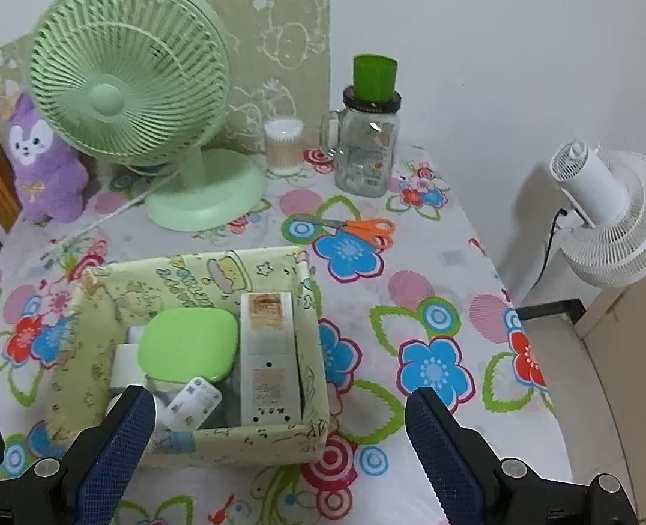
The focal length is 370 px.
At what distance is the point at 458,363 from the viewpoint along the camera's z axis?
0.338 metres

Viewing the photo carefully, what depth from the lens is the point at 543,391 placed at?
317mm

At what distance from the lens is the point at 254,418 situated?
24.1 centimetres

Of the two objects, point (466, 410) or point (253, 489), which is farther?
point (466, 410)

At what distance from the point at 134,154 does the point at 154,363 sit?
0.682 feet

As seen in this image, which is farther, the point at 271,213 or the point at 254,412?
the point at 271,213

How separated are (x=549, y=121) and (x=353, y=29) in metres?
0.431

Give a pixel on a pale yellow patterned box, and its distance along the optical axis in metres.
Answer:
(258, 446), 0.206 metres

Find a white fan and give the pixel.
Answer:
[607, 218]

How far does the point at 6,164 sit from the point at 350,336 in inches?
24.52

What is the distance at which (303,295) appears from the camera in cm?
26.9

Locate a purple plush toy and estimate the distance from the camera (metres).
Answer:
(42, 158), 0.393 metres

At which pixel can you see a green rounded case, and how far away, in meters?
[185, 346], 0.290 meters

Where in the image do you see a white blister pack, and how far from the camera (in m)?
(195,398), 0.244 m

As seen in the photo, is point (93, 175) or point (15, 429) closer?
point (15, 429)

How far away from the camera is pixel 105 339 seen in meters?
0.284

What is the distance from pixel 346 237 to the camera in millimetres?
445

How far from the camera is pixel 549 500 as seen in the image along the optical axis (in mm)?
59

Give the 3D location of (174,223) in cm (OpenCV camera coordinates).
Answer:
(-18.9, -5.3, 44.6)

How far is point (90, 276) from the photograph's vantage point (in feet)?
0.892

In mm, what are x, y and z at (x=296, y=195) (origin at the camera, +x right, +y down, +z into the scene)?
(-35, -91, 497)

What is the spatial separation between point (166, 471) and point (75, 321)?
148 millimetres

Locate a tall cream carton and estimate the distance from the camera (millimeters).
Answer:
[269, 356], 275 millimeters
